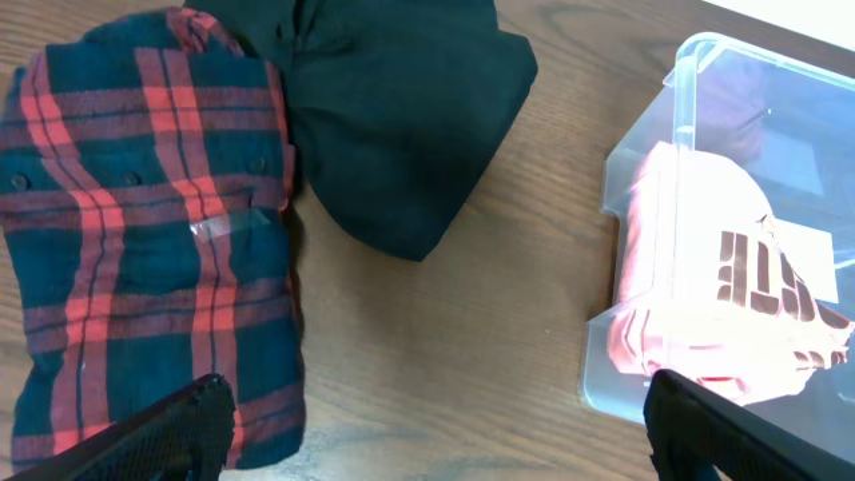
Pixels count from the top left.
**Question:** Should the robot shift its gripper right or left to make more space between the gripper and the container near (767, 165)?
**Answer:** left

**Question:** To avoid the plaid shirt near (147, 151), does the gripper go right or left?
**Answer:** right

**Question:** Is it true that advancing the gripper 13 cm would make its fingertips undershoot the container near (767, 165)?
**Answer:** yes

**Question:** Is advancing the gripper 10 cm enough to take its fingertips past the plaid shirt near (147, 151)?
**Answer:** no

